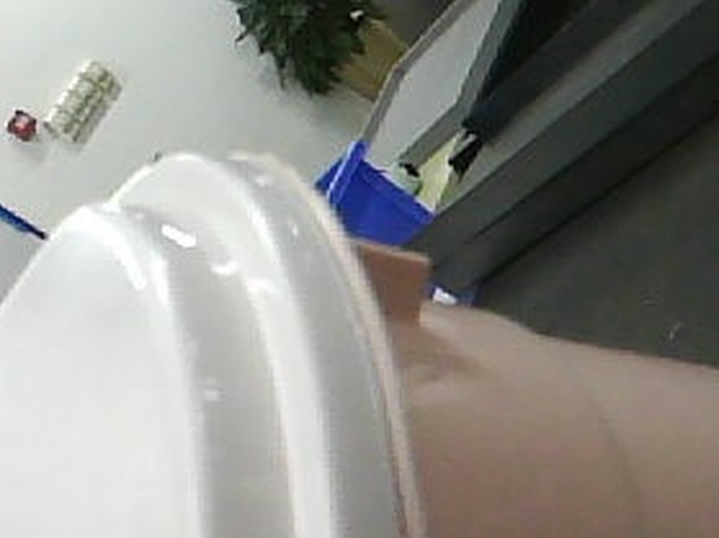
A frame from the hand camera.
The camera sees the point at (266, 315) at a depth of 12.6 centimetres.
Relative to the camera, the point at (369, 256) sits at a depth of 15.3 centimetres.
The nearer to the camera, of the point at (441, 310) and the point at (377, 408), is the point at (377, 408).
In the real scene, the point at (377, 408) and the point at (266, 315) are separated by 1.5 centimetres, point to point.
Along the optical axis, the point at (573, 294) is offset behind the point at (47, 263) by 86.4 centimetres.
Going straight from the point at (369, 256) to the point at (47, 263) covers 4.5 centimetres.
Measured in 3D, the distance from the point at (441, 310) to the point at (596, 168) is 92.2 centimetres.
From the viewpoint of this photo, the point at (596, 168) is 107.6 centimetres away.
